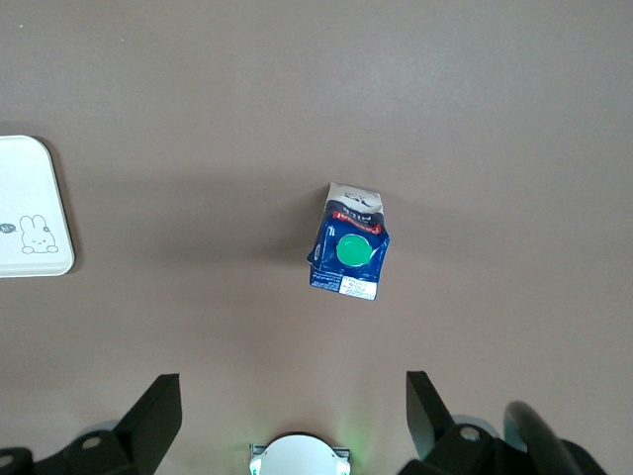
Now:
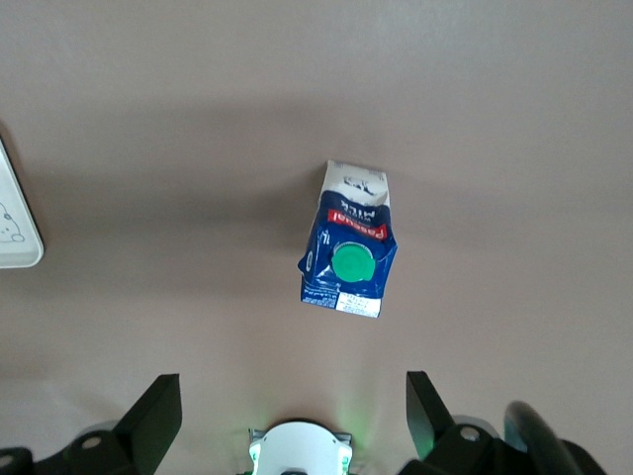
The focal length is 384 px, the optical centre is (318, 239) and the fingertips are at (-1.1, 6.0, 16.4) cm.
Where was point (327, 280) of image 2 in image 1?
[332, 266]
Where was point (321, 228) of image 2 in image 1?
[328, 223]
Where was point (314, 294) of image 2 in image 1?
[321, 278]
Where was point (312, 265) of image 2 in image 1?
[319, 254]
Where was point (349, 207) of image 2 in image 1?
[350, 212]
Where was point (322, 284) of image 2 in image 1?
[328, 269]
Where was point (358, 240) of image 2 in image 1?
[358, 233]
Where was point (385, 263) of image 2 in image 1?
[380, 252]
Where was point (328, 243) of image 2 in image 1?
[334, 235]
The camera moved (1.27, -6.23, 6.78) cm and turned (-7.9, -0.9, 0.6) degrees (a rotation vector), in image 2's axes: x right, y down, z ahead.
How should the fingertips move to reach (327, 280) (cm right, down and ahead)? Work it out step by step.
In image 1: (332, 266)
Lens distortion: small
Corrected for the turn = (332, 266) rotated by (7.9, 0.9, -0.6) degrees = (338, 213)
Disparity in y = 213 − 280 = -67 px
Pixels from centre = 213 − 239 = -26 px
Depth = (focal length × move down − pixels from centre × move ahead) ÷ disparity = (384 × (-6.23) − (-26) × 6.78) ÷ (-67) = (-2392.32 − (-176.28)) ÷ (-67) = -2216.04 ÷ (-67) = 33.1 cm
Right of the camera = (x − centre x) × depth ÷ focal length = (327 − 318) × 33.1 ÷ 384 = 0.8 cm
Down from the camera = (y − centre y) × depth ÷ focal length = (280 − 239) × 33.1 ÷ 384 = 3.5 cm
Offset = (right, down, depth) − fingertips = (0.8, 3.5, 33.1) − (-1.1, 6.0, 16.4) = (1.9, -2.5, 16.7) cm
If I closed now, would that point be between the fingertips? no
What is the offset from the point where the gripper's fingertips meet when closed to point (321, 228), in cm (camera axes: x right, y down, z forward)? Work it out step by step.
In image 1: (328, 223)
Lens distortion: small
Corrected for the turn = (328, 223) rotated by (7.9, 0.9, -0.6) degrees = (334, 169)
Disparity in y = 169 − 228 = -59 px
Pixels from centre = 169 − 239 = -70 px
Depth = (focal length × move down − pixels from centre × move ahead) ÷ disparity = (384 × (-6.23) − (-70) × 6.78) ÷ (-59) = (-2392.32 − (-474.6)) ÷ (-59) = -1917.72 ÷ (-59) = 32.5 cm
Right of the camera = (x − centre x) × depth ÷ focal length = (321 − 318) × 32.5 ÷ 384 = 0.3 cm
Down from the camera = (y − centre y) × depth ÷ focal length = (228 − 239) × 32.5 ÷ 384 = -0.9 cm
Offset = (right, down, depth) − fingertips = (0.3, -0.9, 32.5) − (-1.1, 6.0, 16.4) = (1.4, -6.9, 16.1) cm
If I closed now, would that point be between the fingertips? no
